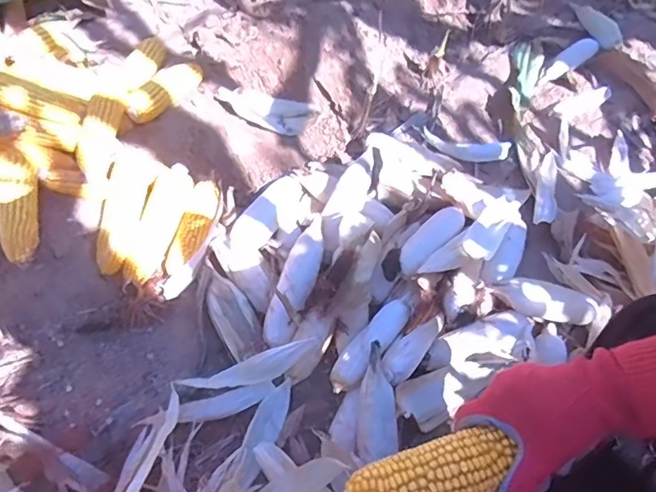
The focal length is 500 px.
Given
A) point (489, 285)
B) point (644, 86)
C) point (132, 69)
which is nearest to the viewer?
point (489, 285)

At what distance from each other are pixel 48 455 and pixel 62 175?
0.415 meters

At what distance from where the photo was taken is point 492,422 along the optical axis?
37.4cm

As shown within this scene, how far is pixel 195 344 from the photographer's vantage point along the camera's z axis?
2.637 ft

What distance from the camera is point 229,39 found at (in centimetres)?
109.3

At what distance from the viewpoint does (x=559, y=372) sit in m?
0.359

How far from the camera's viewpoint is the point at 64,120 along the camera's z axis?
0.838 m

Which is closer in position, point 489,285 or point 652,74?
point 489,285

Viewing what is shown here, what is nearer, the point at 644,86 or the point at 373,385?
the point at 373,385

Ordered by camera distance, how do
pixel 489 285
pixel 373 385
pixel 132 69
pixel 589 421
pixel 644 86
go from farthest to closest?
pixel 644 86 > pixel 132 69 > pixel 489 285 > pixel 373 385 > pixel 589 421

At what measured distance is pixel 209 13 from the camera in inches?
46.69

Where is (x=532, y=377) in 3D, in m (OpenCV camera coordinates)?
(0.154, 0.099, 0.370)

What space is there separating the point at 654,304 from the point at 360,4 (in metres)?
0.980

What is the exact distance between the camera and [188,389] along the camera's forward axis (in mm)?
740

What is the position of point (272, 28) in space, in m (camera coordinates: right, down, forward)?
(-0.120, -0.475, 1.108)

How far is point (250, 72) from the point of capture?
41.52 inches

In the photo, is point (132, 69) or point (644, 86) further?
point (644, 86)

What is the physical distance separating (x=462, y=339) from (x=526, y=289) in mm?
137

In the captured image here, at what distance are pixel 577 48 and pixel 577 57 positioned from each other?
0.118 feet

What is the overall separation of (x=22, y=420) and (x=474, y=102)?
40.72 inches

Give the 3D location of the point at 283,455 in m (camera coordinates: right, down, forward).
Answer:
(-0.059, 0.280, 0.679)

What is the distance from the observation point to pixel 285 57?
1056 mm

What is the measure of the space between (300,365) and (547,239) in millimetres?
508
